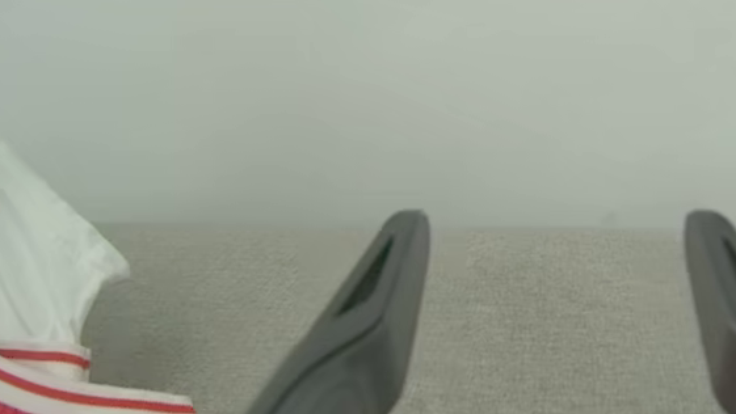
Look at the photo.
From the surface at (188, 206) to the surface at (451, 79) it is 32.5 centimetres.
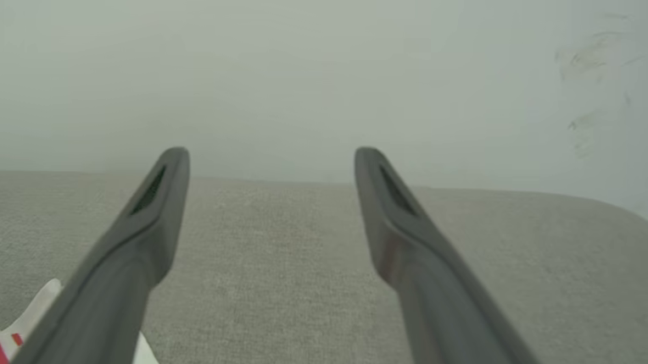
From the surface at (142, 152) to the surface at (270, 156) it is 21.3 centimetres.
